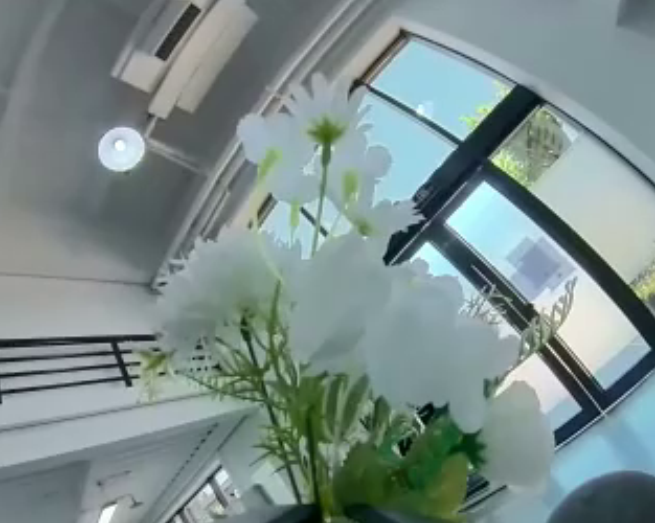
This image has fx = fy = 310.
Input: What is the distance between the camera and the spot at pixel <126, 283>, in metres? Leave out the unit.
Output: 4.381
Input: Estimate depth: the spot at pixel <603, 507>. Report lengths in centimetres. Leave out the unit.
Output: 35.5
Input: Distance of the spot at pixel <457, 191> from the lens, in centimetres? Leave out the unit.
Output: 324.5
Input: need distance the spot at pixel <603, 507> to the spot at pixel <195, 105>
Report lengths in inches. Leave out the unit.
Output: 187.8
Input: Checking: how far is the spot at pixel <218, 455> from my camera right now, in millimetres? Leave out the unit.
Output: 3974
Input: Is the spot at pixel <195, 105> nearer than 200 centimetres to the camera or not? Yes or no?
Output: no
